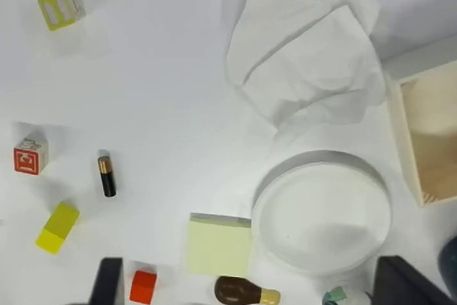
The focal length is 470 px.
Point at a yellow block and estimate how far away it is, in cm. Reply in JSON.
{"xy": [52, 237], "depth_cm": 54.1}
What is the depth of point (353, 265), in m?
0.554
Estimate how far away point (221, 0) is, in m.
0.431
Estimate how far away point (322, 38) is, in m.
0.432
